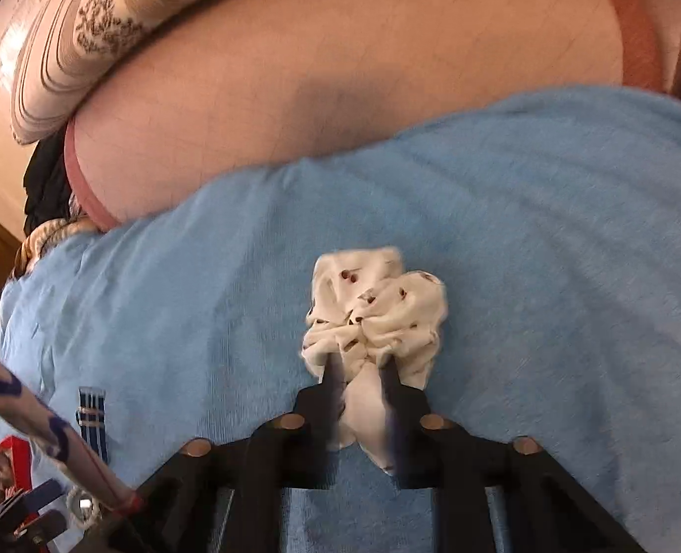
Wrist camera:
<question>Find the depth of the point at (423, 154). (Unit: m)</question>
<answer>0.205 m</answer>
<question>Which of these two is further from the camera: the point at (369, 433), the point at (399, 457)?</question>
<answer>The point at (369, 433)</answer>
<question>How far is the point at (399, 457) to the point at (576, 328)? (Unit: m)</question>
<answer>0.101 m</answer>
